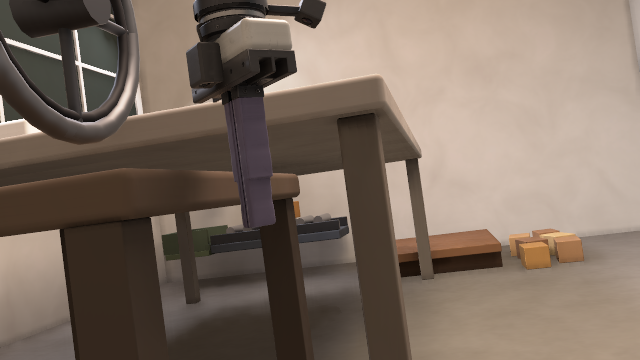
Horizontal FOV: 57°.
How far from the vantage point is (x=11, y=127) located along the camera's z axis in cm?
142.9

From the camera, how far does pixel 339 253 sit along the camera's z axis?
4595mm

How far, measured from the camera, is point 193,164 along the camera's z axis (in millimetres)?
1644

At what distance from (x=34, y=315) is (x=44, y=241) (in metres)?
0.43

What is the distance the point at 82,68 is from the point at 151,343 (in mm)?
3750

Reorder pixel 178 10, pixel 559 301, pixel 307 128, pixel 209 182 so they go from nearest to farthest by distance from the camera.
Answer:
pixel 209 182 < pixel 307 128 < pixel 559 301 < pixel 178 10

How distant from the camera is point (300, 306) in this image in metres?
0.94

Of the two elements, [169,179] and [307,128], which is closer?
[169,179]

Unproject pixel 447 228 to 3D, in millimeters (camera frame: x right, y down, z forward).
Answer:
(964, 367, 4434)

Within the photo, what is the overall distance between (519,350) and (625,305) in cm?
63.5

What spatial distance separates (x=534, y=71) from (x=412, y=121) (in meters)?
0.95

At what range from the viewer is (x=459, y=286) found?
298.6 centimetres

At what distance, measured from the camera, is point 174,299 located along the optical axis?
3.88 m

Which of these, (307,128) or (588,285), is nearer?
(307,128)

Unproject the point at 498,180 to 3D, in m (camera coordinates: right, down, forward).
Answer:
(1.327, 0.004, 4.361)

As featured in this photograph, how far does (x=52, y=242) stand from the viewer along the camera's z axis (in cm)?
352.5

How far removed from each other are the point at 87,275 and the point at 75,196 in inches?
2.44

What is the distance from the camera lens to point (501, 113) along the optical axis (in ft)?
14.29

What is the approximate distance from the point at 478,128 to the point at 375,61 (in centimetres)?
93.6

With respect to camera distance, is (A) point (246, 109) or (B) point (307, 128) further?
(B) point (307, 128)

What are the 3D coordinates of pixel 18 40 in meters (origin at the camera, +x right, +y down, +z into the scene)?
(-1.673, -0.774, 3.255)

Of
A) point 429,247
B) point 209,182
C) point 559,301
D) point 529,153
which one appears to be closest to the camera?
point 209,182

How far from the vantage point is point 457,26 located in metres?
4.42
